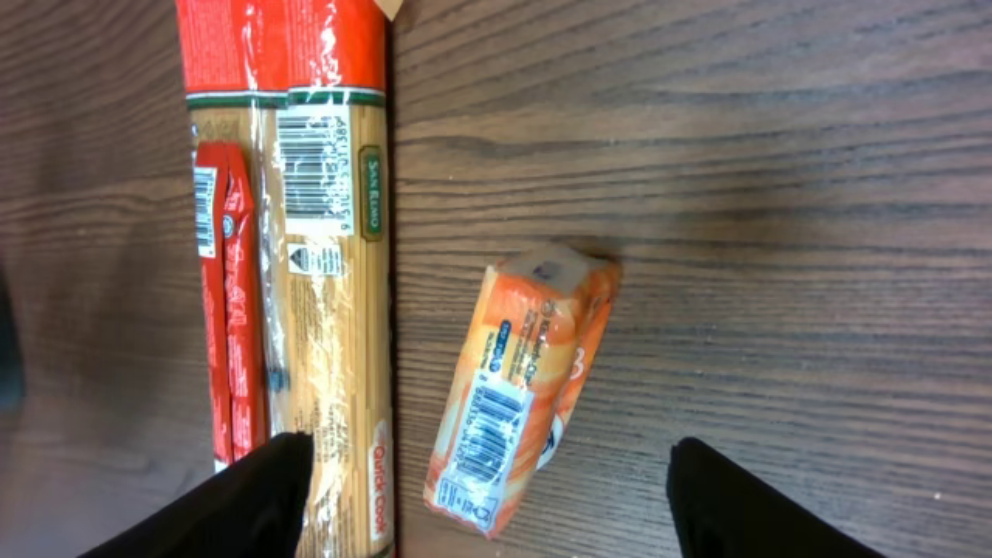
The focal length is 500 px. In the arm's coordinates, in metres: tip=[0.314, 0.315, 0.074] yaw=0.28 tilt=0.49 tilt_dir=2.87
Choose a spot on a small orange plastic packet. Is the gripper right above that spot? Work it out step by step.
Small orange plastic packet: at (549, 289)
Spot straight below the gripper: (546, 397)
Offset right in the picture ≈ -0.001 m
Offset up in the picture ≈ 0.027 m
Picture right, in the arm's axes = (cos(yaw), sin(yaw)) = (cos(0.28), sin(0.28)) = (0.961, 0.276)
Picture up, in the arm's axes = (-sin(yaw), cos(yaw)) = (-0.276, 0.961)
Move = offset right × picture right + offset up × picture up = -0.001 × (0.961, 0.276) + 0.027 × (-0.276, 0.961) = (-0.008, 0.026) m
New position = tip + move = (0.314, 0.315) + (-0.008, 0.026) = (0.306, 0.341) m
Length of the move = √((-0.008)² + 0.026²) = 0.027 m
Lined up (within 0.02 m)? 0.027 ≥ 0.02, so no
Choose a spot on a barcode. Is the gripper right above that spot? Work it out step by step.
Barcode: at (205, 172)
Spot straight below the gripper: (546, 397)
Offset right in the picture ≈ -0.136 m
Offset up in the picture ≈ 0.057 m
Picture right, in the arm's axes = (cos(yaw), sin(yaw)) = (cos(0.28), sin(0.28)) = (0.961, 0.276)
Picture up, in the arm's axes = (-sin(yaw), cos(yaw)) = (-0.276, 0.961)
Move = offset right × picture right + offset up × picture up = -0.136 × (0.961, 0.276) + 0.057 × (-0.276, 0.961) = (-0.146, 0.017) m
New position = tip + move = (0.314, 0.315) + (-0.146, 0.017) = (0.168, 0.332) m
Length of the move = √((-0.146)² + 0.017²) = 0.147 m
Lined up (within 0.02 m)? 0.147 ≥ 0.02, so no
